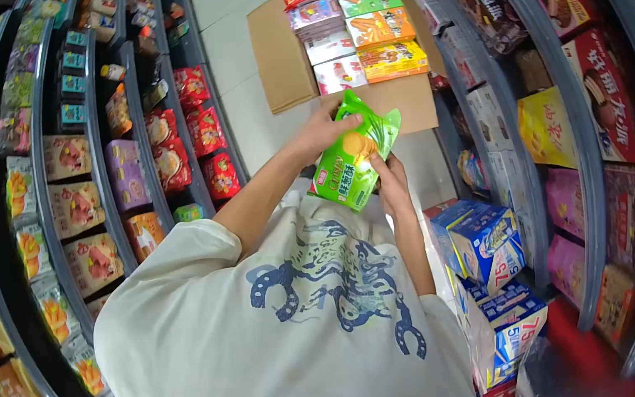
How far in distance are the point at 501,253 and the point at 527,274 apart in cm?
26.8

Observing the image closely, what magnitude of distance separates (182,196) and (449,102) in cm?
137.7

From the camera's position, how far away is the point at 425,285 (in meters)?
0.406

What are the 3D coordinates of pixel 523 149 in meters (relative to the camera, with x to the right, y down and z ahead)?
(0.595, -0.142, 0.555)

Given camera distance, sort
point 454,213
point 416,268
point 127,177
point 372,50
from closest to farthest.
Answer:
point 416,268
point 372,50
point 127,177
point 454,213

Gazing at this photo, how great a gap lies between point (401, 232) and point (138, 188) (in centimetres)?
87.9

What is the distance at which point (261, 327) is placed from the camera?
0.185 m

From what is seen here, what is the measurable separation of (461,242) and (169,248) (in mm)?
884

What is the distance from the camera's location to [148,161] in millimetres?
840

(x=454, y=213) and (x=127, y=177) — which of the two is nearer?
(x=127, y=177)

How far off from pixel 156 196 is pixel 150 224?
0.125 m

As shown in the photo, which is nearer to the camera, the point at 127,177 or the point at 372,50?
the point at 372,50

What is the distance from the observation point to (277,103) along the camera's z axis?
0.674 metres

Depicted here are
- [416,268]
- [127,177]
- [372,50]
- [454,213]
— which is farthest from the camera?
[454,213]

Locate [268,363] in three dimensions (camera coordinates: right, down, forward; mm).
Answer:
(-36, 118, 153)

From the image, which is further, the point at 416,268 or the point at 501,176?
the point at 501,176

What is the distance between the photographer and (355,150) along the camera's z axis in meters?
0.418

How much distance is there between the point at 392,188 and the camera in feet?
1.328

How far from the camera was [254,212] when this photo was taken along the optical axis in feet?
1.285

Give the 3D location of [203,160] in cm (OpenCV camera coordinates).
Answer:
(-67.7, -22.3, 140.1)

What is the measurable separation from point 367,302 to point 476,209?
2.663 ft

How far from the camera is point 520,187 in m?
0.690

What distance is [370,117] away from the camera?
0.390 metres
